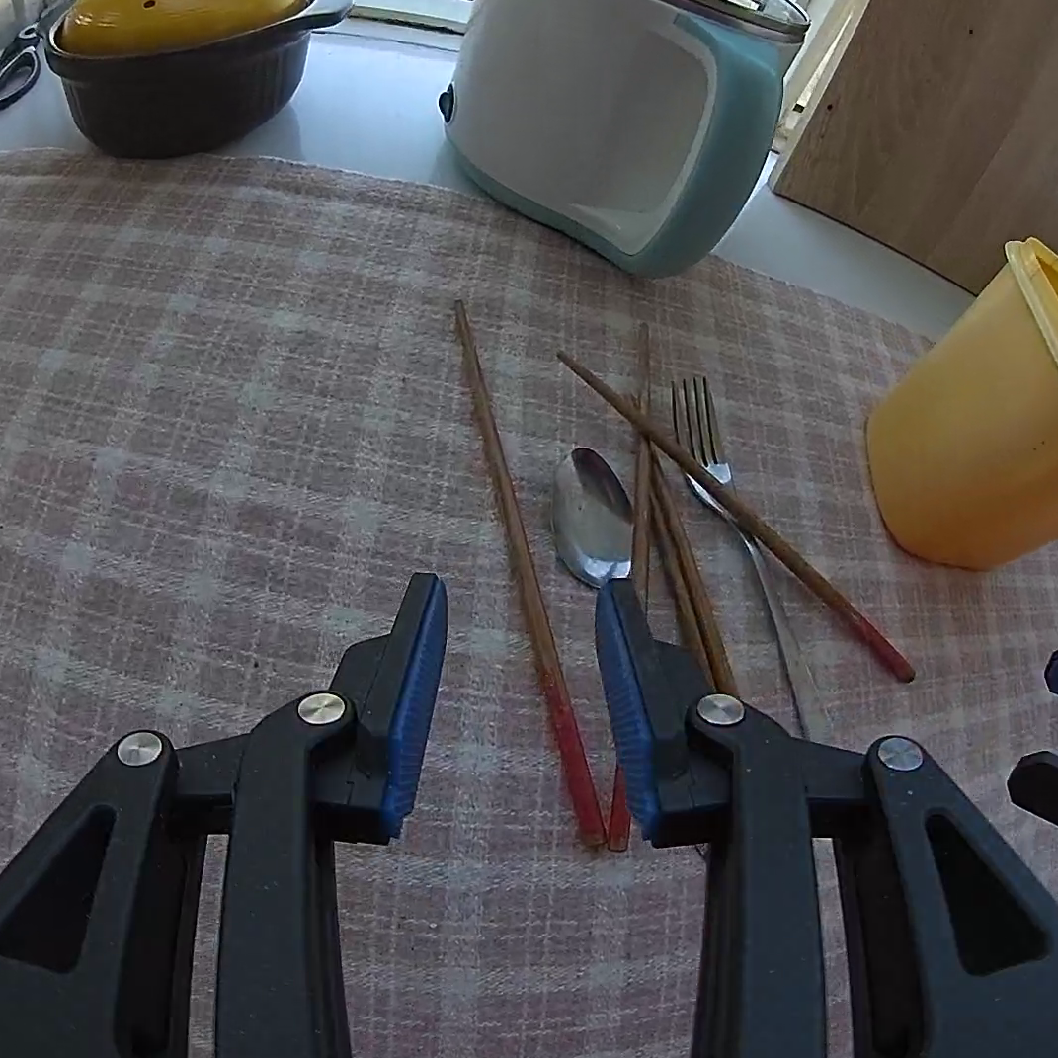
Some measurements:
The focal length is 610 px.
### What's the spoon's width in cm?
3.0 cm

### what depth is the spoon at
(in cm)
22.3 cm

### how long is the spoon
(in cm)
5.1 cm

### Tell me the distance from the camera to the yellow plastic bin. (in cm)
19.7 cm

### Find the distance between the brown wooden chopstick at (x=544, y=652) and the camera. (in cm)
19.6 cm

